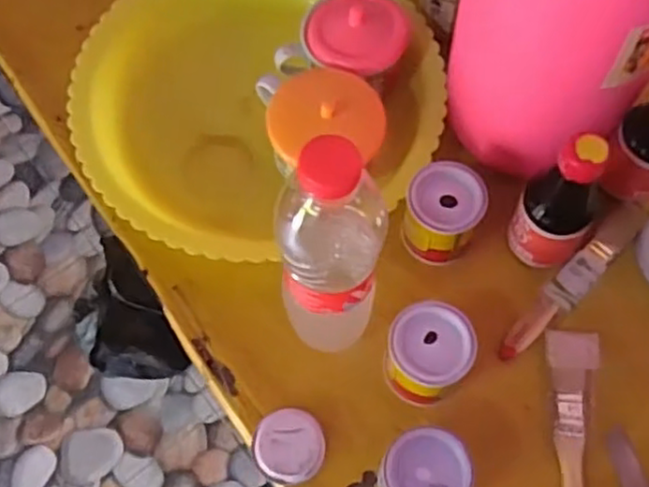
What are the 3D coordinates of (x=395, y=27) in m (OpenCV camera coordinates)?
(0.056, -0.170, 0.556)

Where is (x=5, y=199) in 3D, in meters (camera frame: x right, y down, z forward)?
(-0.615, -0.084, 1.373)

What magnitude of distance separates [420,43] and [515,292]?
22.1cm

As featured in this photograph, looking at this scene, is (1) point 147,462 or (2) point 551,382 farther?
(1) point 147,462

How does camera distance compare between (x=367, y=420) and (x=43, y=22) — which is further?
(x=43, y=22)

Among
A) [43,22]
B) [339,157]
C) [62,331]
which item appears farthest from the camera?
[62,331]

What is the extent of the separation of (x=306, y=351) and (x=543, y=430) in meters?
0.181

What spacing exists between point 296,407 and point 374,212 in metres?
0.178

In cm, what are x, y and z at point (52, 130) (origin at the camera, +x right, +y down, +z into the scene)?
(-23.5, -9.8, 61.6)

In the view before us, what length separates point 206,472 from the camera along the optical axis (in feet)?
3.933

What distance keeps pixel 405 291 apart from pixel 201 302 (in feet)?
0.520

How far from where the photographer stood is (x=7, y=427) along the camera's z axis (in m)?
1.217

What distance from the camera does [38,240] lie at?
1.347 m

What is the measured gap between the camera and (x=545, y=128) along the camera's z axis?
500mm

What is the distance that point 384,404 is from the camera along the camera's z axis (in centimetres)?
51.4

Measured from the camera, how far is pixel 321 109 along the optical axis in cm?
51.1

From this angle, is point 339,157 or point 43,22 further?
point 43,22

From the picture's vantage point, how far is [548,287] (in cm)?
53.7

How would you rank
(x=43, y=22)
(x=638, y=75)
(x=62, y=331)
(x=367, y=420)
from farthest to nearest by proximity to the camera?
(x=62, y=331) → (x=43, y=22) → (x=367, y=420) → (x=638, y=75)

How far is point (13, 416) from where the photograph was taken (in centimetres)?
122.5

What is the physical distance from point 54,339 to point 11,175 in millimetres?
356

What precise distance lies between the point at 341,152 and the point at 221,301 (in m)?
0.253

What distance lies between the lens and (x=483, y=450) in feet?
1.641
